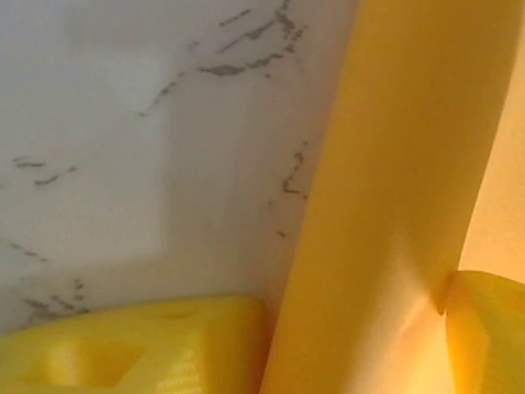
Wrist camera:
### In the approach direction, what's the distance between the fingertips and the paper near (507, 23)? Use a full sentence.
Looking down the gripper's axis, the fingertips are behind the paper near (507, 23) by 0.7 centimeters.

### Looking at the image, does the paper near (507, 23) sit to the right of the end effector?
yes

